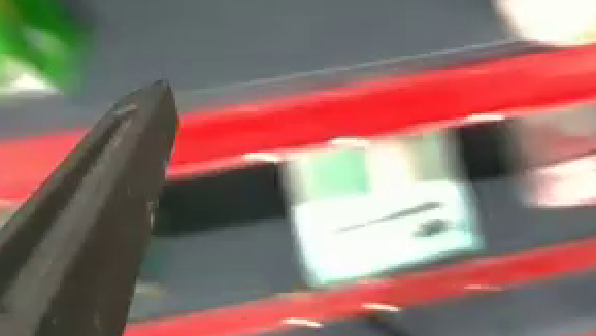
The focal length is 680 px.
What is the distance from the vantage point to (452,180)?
2.397 ft

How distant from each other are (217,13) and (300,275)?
0.44 metres

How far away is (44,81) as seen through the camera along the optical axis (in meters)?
0.39

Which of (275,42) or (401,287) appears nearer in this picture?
(275,42)

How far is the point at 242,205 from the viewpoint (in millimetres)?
861

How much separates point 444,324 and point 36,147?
825 mm

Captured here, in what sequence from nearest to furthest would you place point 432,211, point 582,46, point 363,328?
point 582,46
point 432,211
point 363,328

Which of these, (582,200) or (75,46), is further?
(582,200)

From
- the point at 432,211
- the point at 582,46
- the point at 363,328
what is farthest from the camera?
the point at 363,328

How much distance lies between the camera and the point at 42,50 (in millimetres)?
392

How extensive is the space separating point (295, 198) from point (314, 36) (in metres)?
0.46

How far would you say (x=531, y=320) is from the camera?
107.7cm

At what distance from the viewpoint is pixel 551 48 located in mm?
386

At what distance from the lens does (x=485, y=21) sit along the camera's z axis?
39.3 cm

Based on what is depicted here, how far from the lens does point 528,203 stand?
0.77 meters

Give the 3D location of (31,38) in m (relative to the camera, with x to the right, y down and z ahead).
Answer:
(-0.141, -0.070, 0.382)

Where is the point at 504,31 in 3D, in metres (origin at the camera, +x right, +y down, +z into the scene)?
(0.123, -0.081, 0.388)

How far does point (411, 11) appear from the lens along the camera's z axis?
0.41m

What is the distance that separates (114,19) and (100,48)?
0.92 inches

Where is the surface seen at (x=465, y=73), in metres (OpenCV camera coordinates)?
(0.099, -0.056, 0.389)

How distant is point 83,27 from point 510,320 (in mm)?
866
